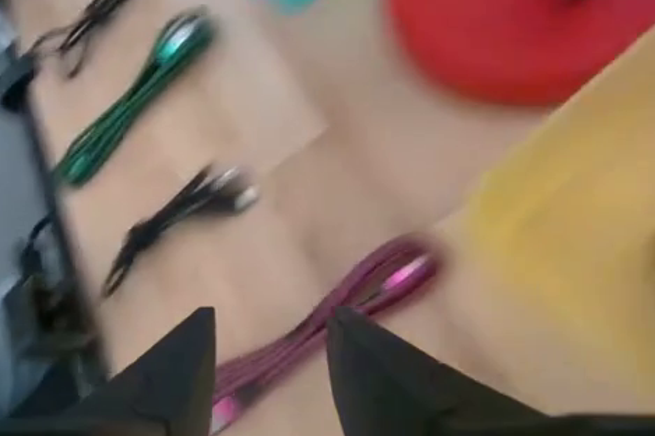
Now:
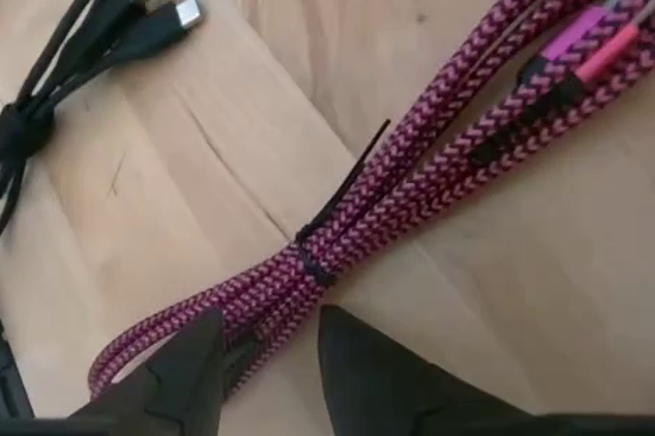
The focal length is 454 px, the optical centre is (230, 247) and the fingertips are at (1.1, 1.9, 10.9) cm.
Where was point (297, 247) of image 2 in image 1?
[291, 339]
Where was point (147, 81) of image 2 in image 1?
[217, 227]
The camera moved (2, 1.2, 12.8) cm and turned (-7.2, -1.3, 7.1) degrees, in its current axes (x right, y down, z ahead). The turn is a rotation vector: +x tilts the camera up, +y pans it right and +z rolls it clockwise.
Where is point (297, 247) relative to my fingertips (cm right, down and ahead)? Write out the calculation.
In image 1: (291, 339)
Lens distortion: small, but the point shifts too little to triangulate reliably
Estimated depth ≈ 9.9 cm
Right of the camera = (x - centre x) * depth / focal length = (297 - 230) * 9.9 / 454 = 1.5 cm
Down from the camera = (y - centre y) * depth / focal length = (247 - 247) * 9.9 / 454 = 0.0 cm
Offset = (right, down, depth) - fingertips = (1.5, 0.0, 9.9) - (1.1, 1.9, 10.9) = (0.4, -1.9, -1.0) cm
Between the fingers? no
